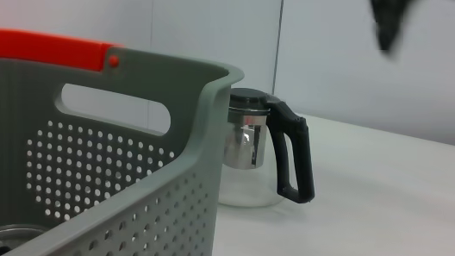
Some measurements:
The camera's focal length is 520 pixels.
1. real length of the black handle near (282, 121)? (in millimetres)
110 millimetres
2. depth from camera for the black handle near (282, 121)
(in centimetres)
55.6 centimetres
